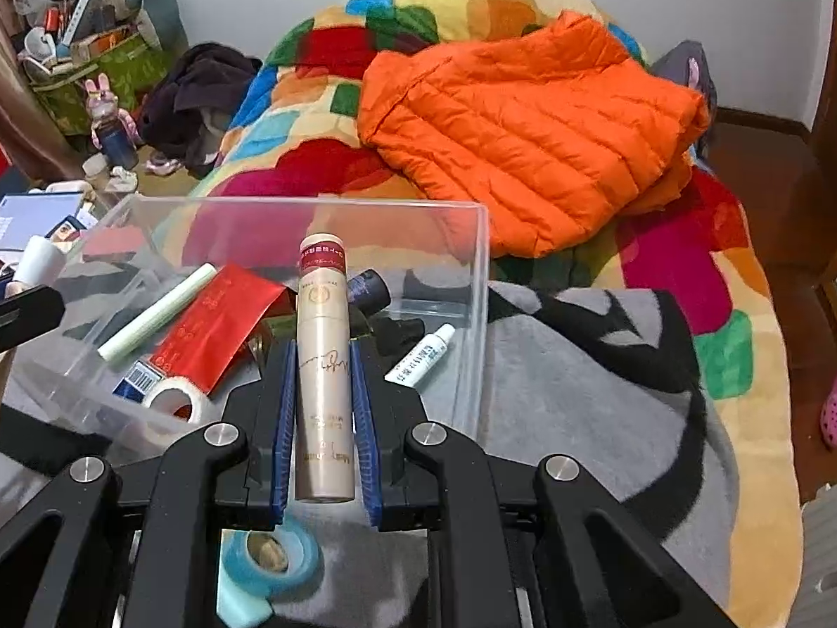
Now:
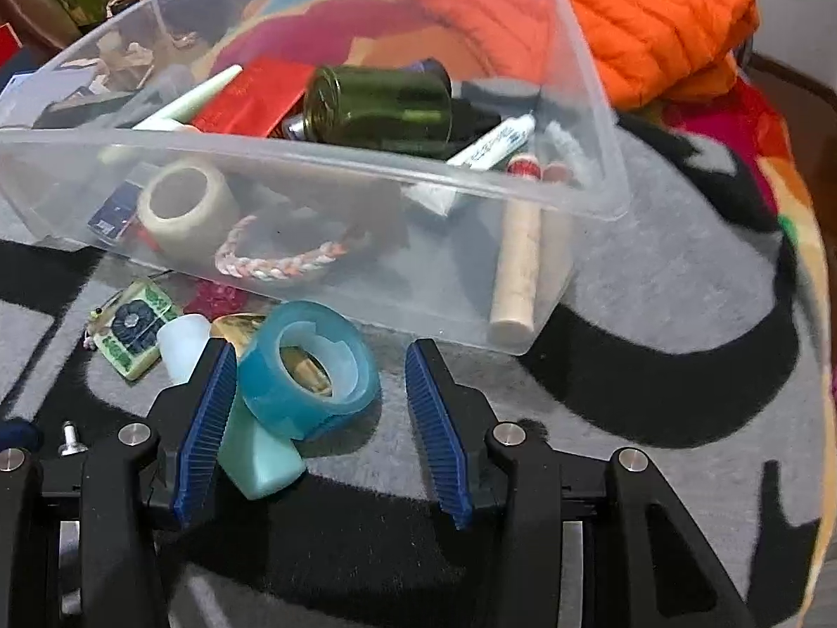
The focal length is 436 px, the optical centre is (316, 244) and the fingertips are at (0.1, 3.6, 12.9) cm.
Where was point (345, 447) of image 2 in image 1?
[300, 597]
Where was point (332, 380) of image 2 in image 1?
[288, 556]
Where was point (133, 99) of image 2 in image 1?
[120, 294]
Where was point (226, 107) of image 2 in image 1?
[201, 318]
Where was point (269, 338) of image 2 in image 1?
[242, 540]
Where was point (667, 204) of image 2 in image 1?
[574, 388]
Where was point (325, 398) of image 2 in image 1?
[282, 573]
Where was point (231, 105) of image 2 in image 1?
[205, 318]
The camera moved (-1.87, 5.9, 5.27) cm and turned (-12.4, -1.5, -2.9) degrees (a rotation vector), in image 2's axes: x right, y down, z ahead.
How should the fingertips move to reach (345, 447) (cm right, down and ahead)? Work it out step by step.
In image 1: (300, 597)
Lens distortion: too large to triangulate
Estimated depth: about 12.5 cm
Right of the camera: about 0.9 cm
Down from the camera: about 6.3 cm
From the fingertips = (right, down, depth) - fingertips = (0.9, 6.3, 12.5) - (0.1, 3.6, 12.9) = (0.8, 2.7, -0.4) cm
Would closing now pinch that exact spot? no
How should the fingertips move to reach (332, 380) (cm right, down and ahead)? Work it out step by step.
In image 1: (288, 556)
Lens distortion: too large to triangulate
Estimated depth: about 12.8 cm
Right of the camera = (x - centre x) * depth / focal length = (332 - 316) * 12.8 / 436 = 0.5 cm
Down from the camera = (y - centre y) * depth / focal length = (380 - 244) * 12.8 / 436 = 4.0 cm
From the fingertips = (right, down, depth) - fingertips = (0.5, 4.0, 12.8) - (0.1, 3.6, 12.9) = (0.4, 0.4, -0.1) cm
Would closing now pinch that exact spot? yes
